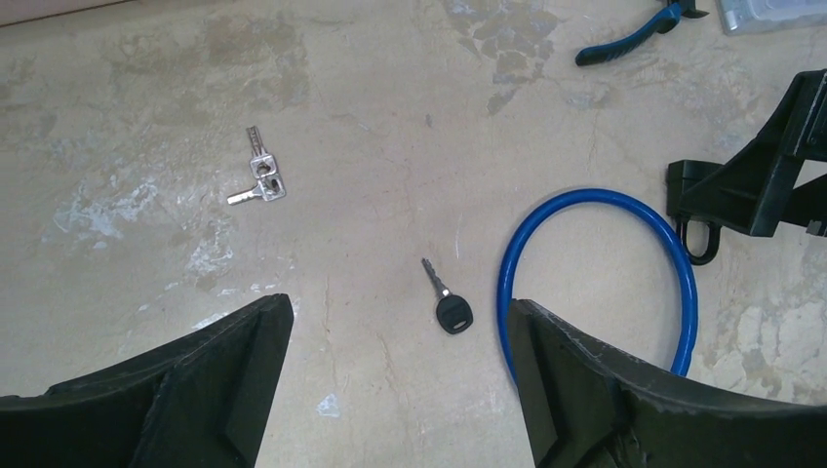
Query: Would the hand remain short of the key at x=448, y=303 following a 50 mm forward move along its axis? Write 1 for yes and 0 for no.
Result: 1
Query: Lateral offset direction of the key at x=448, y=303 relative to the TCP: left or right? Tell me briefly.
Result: Right, no doubt.
